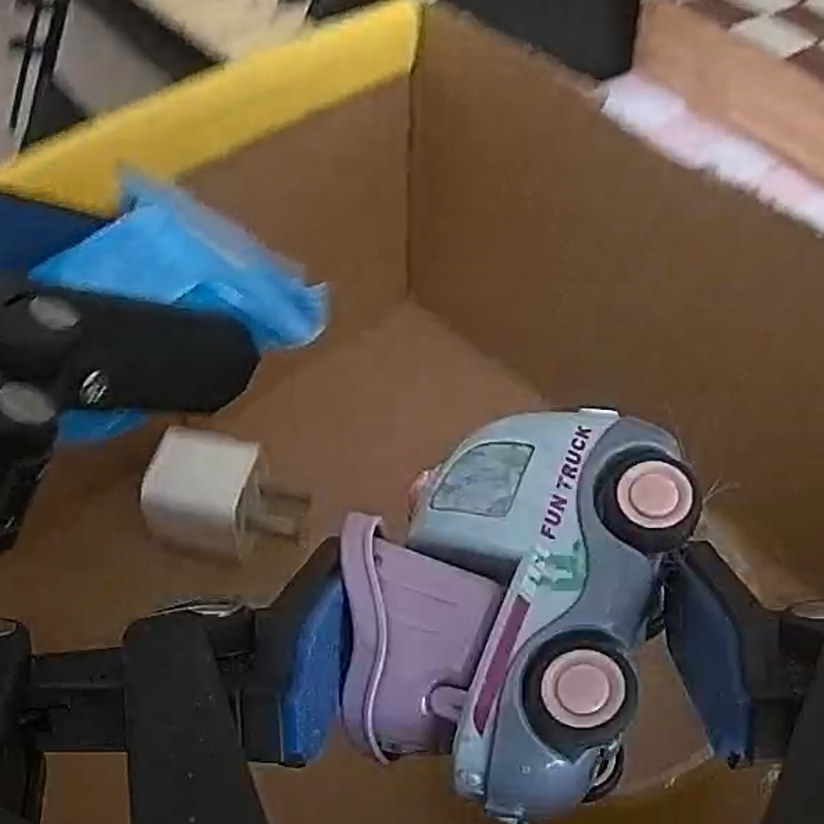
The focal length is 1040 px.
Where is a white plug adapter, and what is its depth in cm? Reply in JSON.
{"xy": [202, 484], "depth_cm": 26.9}
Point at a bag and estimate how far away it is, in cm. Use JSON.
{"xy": [191, 263], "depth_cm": 16.6}
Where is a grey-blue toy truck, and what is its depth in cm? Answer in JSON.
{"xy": [545, 591], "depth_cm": 12.2}
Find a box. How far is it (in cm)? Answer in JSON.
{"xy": [688, 285], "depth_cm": 26.5}
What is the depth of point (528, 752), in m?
0.113
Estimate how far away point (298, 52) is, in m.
0.266
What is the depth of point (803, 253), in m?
0.234
